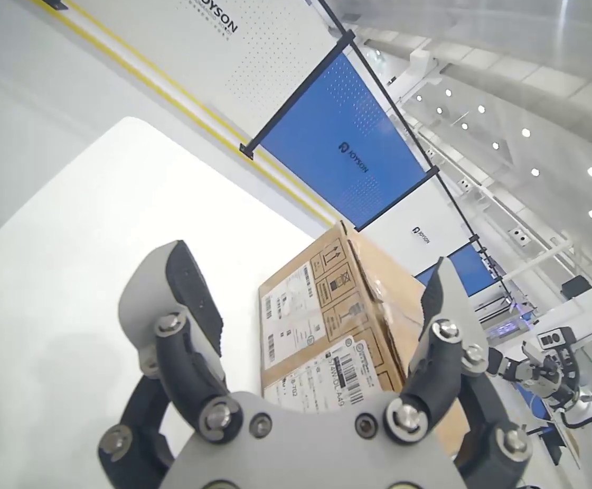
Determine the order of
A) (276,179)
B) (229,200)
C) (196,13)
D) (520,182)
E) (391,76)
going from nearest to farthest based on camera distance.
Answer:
(229,200) < (196,13) < (276,179) < (520,182) < (391,76)

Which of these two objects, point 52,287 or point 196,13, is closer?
point 52,287

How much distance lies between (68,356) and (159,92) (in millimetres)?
2022

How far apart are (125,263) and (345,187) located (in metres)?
2.420

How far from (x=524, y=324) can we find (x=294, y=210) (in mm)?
6217

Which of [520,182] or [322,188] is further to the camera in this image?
[520,182]

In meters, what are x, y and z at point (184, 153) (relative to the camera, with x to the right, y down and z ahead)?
(-0.196, -0.159, 0.454)

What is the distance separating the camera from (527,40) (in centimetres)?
593.1

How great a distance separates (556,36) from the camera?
5155 mm

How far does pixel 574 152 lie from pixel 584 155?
27.1 centimetres

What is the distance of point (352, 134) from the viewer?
2144mm

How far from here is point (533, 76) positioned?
6.000m

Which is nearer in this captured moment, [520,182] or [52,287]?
[52,287]

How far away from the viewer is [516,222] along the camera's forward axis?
6.927 metres

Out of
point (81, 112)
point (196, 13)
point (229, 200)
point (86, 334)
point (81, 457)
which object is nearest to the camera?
point (81, 457)

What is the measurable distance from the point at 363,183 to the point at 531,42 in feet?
27.389

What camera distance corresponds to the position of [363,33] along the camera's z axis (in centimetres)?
1009.2

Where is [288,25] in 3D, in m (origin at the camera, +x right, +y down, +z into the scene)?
(-0.056, -1.450, 1.636)

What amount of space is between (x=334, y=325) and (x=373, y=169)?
2.383 metres

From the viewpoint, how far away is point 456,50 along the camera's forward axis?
8284 millimetres

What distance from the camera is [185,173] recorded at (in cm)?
42.4

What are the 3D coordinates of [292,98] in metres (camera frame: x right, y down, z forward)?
(-0.026, -1.130, 1.952)

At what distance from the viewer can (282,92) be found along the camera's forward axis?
1924 mm
